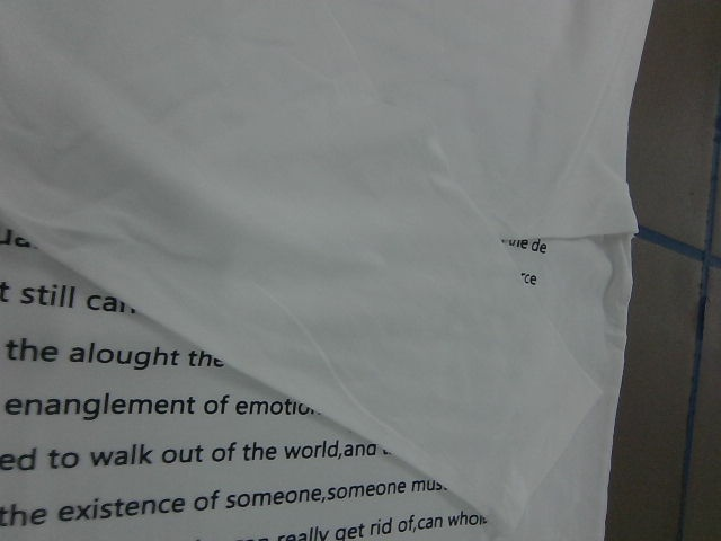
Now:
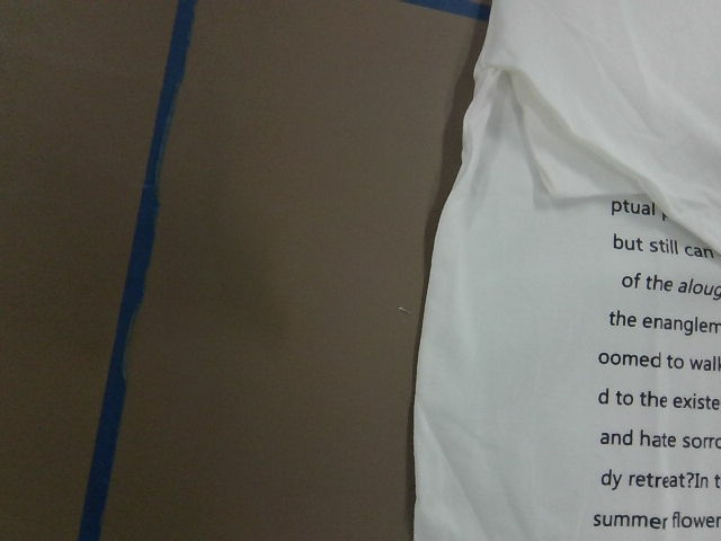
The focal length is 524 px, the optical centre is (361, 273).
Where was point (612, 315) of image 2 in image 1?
out of view
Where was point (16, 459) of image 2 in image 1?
out of view
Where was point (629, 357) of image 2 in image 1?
out of view
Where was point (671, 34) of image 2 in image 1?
out of view
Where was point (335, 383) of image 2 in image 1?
out of view
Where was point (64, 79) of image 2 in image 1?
out of view
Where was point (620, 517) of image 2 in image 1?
out of view
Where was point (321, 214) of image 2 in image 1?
out of view
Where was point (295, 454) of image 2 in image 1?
out of view
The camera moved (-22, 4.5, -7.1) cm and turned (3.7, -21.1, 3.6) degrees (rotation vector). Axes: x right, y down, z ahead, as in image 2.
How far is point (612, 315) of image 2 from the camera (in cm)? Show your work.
Same point in image 1: out of view, so can't triangulate
Depth: about 30.0 cm
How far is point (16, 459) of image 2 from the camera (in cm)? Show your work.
Same point in image 1: out of view, so can't triangulate
Depth: about 25.1 cm
